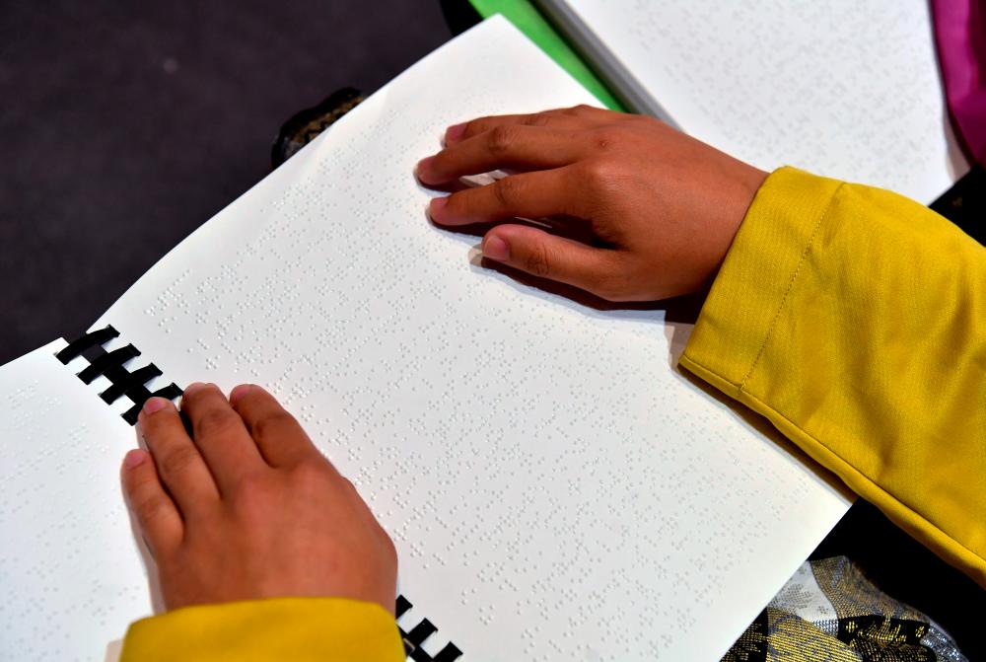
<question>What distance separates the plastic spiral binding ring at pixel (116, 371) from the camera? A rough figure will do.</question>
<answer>Around 52 cm</answer>
